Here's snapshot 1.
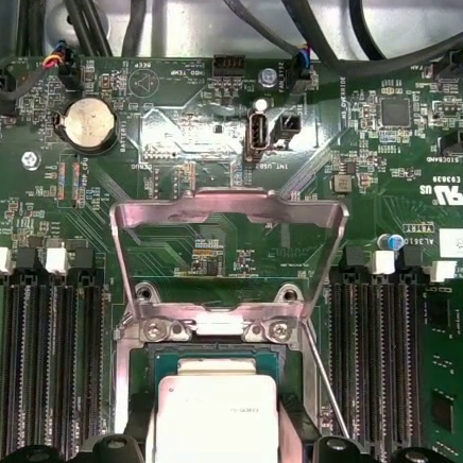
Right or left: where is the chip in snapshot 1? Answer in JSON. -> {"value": "right"}
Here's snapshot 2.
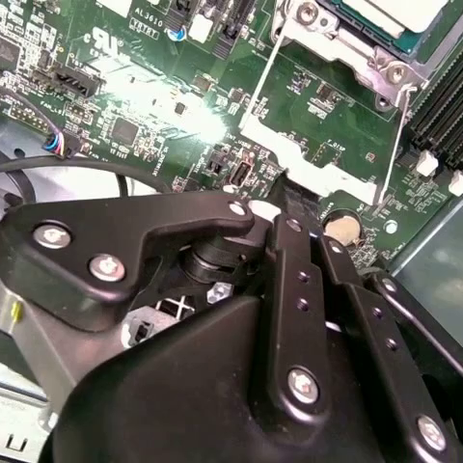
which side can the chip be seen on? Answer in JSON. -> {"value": "left"}
